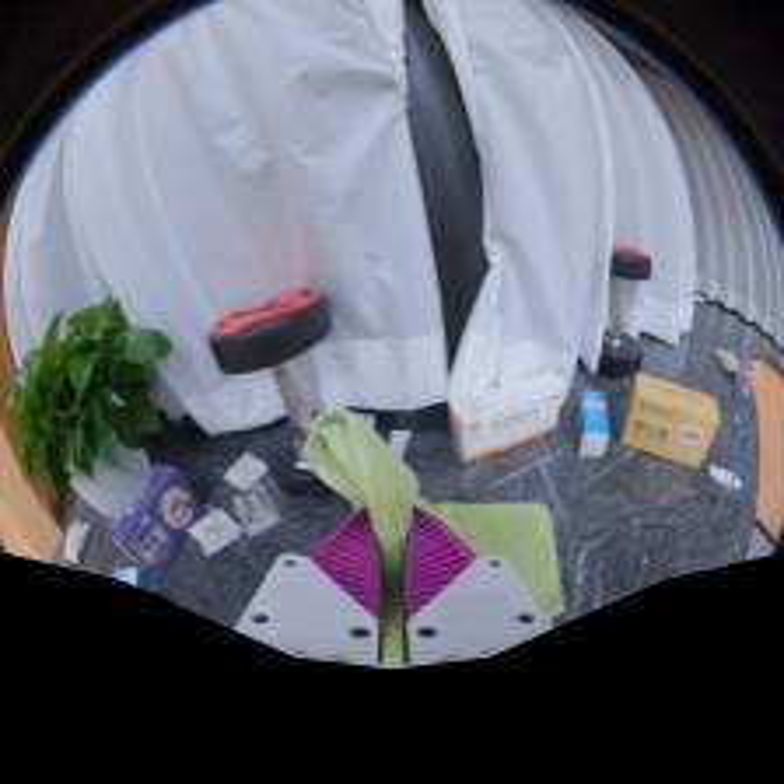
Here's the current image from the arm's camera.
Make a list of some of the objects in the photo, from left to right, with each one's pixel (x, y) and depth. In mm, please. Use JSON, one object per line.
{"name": "purple box", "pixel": [159, 516], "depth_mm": 318}
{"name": "small white packet", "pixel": [215, 530], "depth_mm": 372}
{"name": "small white packet", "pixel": [246, 470], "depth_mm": 487}
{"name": "small white packet", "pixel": [257, 512], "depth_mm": 404}
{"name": "small white packet", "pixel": [397, 439], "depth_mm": 494}
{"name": "white orange box", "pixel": [495, 421], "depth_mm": 406}
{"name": "blue white box", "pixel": [593, 407], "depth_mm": 408}

